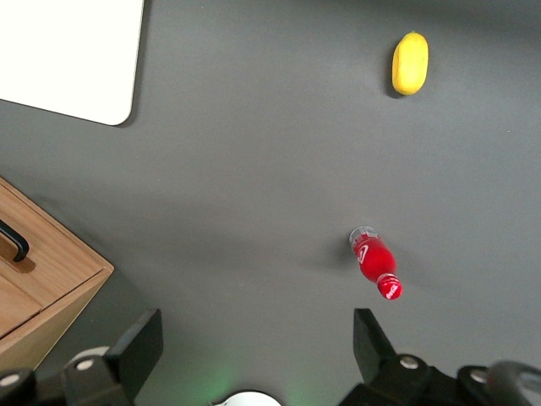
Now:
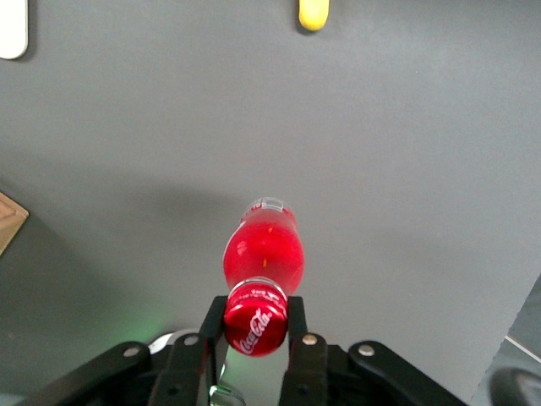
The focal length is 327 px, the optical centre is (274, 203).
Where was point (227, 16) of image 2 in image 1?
[320, 81]
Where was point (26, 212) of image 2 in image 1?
[112, 267]
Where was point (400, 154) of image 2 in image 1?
[489, 212]
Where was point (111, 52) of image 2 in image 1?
[206, 115]
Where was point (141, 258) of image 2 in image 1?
[219, 313]
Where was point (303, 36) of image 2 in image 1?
[393, 99]
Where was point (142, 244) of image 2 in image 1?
[221, 300]
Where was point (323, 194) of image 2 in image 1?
[408, 251]
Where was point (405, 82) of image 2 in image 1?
[496, 141]
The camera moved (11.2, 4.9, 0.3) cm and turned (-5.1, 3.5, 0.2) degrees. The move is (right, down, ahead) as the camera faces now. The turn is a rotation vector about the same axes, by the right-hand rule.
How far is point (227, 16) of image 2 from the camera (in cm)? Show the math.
Same point in image 1: (320, 81)
Lens distortion: small
Without the rotation = (320, 81) rotated by (5.1, -3.5, -0.2) degrees = (301, 47)
Shift in x = 301 − 227 = 74 px
Pixels from centre = 301 − 274 = 27 px
Depth = (focal length × move right − pixels from centre × move ahead) ÷ shift = (327 × 11.2 − 27 × 0.3) ÷ 74 = (3662.4 − 8.1) ÷ 74 = 3654.3 ÷ 74 = 49.4 cm
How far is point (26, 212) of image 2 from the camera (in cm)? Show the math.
Same point in image 1: (112, 267)
Lens distortion: small
Without the rotation = (112, 267) rotated by (5.1, -3.5, -0.2) degrees = (89, 239)
Shift in x = 89 − 26 = 63 px
Pixels from centre = 89 − 274 = -185 px
Depth = (focal length × move right − pixels from centre × move ahead) ÷ shift = (327 × 11.2 − (-185) × 0.3) ÷ 63 = (3662.4 − (-55.5)) ÷ 63 = 3717.9 ÷ 63 = 59.0 cm
